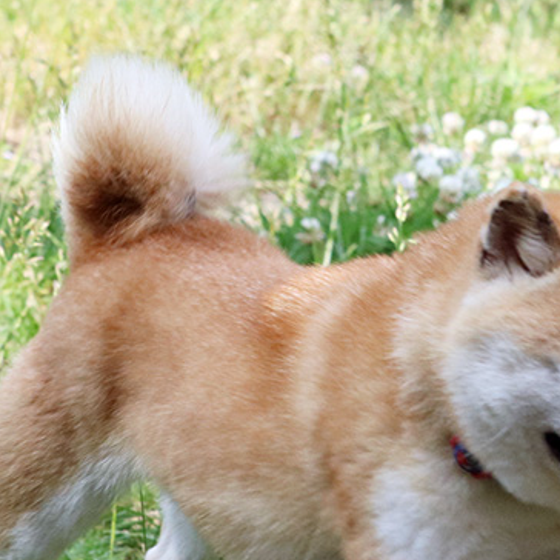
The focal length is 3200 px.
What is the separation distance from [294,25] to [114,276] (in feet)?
20.5

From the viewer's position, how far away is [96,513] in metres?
6.01

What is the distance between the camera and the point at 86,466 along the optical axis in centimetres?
587

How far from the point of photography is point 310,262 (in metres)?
9.15

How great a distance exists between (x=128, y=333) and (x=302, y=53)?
6.03 meters

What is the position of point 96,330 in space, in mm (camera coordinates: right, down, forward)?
(-336, 92, 5856)

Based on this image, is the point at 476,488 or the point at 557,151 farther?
the point at 557,151

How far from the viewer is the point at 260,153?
1094 cm

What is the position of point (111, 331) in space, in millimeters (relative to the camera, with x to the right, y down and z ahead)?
(-307, 94, 5832)

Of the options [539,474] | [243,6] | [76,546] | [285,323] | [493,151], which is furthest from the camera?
[243,6]

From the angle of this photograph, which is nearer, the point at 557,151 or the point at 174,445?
the point at 174,445

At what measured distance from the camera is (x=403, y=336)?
190 inches

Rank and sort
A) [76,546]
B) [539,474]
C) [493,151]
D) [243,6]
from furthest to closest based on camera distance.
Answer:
[243,6], [493,151], [76,546], [539,474]

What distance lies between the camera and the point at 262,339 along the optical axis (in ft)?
17.7

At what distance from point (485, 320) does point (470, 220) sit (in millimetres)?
552

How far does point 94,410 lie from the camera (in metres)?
5.82

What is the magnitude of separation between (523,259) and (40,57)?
6.29 metres

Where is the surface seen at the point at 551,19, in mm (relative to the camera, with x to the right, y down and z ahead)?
(1196, -1148, 14102)

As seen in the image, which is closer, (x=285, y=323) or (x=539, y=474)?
(x=539, y=474)

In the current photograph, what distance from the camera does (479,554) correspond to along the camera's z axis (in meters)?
4.68

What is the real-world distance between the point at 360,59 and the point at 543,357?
6815mm

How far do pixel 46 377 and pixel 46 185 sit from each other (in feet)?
11.9

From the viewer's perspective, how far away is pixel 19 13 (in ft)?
40.0
